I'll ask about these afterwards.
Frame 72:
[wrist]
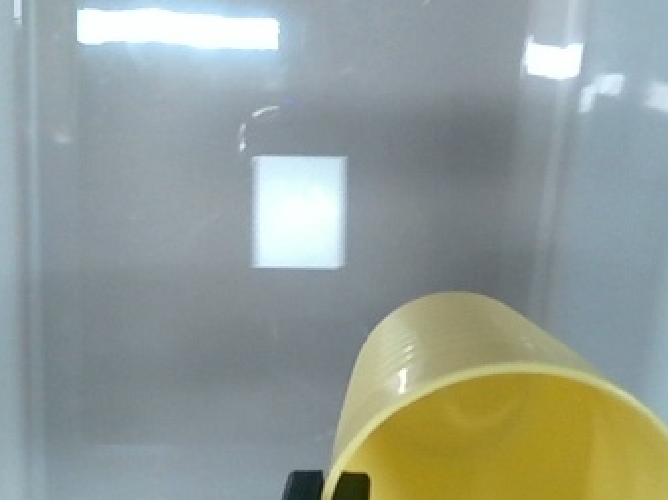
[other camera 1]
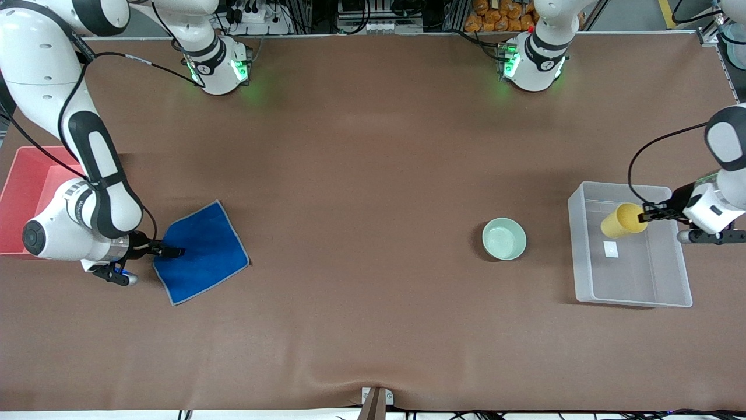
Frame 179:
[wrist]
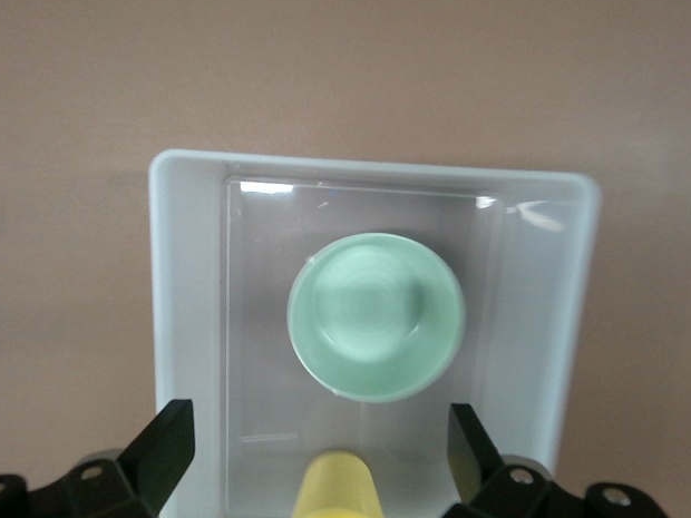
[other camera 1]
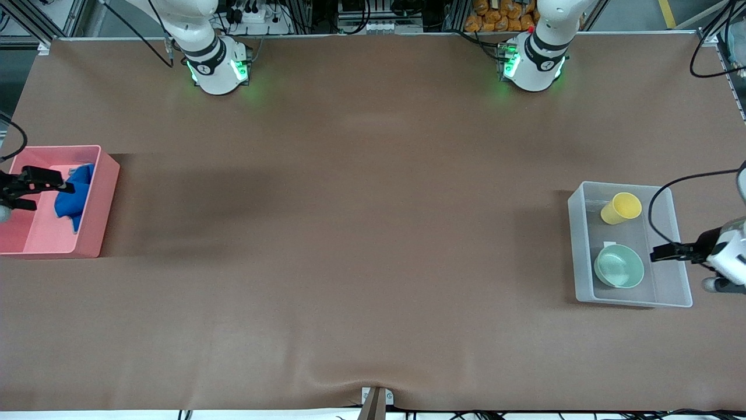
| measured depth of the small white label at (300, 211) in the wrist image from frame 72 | 12 inches |
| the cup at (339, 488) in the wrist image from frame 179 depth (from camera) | 12 inches |
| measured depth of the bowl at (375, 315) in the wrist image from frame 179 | 14 inches |
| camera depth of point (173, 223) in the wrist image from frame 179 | 10 inches |
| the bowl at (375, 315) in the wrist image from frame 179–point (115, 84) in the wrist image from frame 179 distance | 10 inches |
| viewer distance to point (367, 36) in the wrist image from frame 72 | 12 inches |
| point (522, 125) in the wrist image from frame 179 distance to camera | 13 inches |
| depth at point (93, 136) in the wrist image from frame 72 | 12 inches |
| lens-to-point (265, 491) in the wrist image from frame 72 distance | 13 inches |
